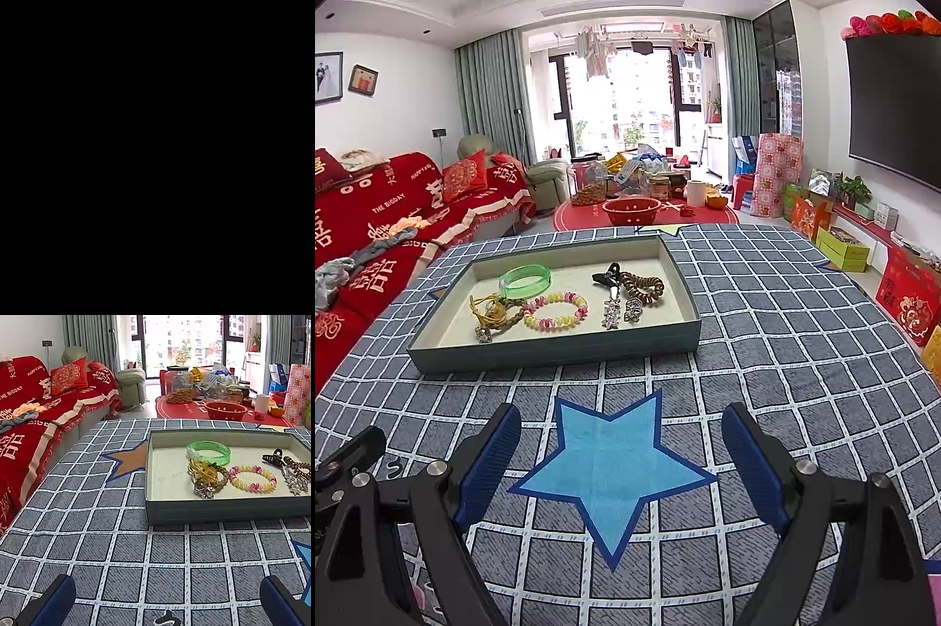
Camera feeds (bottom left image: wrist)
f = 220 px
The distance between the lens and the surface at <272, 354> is 2758 mm.
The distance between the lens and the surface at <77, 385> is 1957 mm.
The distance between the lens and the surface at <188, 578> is 180 mm.
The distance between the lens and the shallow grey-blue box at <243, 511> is 229 mm.
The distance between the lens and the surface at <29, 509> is 282 mm.
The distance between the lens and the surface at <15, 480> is 792 mm.
